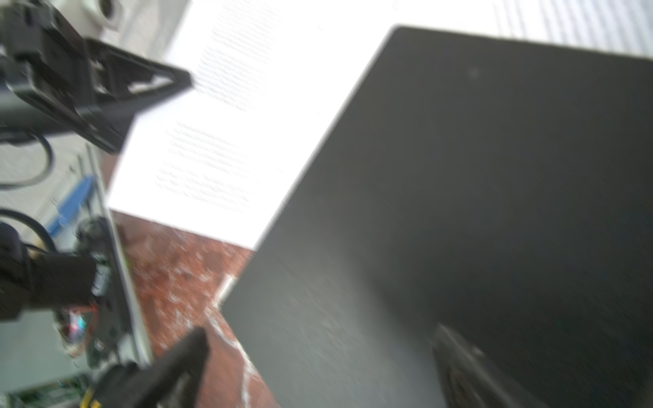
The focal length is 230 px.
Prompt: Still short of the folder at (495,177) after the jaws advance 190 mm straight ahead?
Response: No.

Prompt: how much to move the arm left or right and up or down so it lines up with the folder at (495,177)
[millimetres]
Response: 120 right / 35 up

